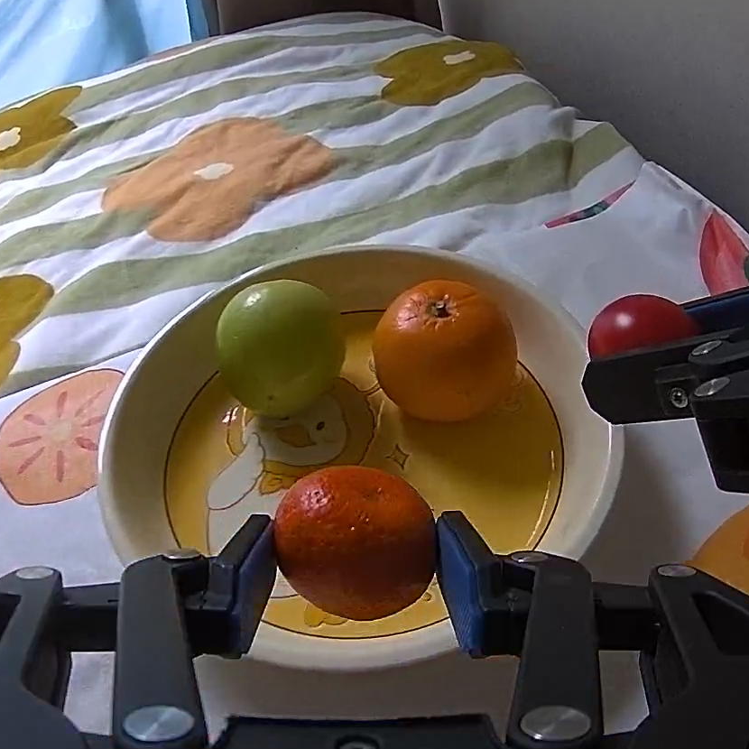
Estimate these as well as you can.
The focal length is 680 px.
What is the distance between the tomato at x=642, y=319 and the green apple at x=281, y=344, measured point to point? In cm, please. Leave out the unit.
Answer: 13.9
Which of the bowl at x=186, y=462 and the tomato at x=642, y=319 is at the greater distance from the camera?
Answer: bowl
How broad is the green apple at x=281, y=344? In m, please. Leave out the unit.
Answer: 0.049
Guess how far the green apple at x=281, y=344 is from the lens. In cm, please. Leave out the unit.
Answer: 25.7
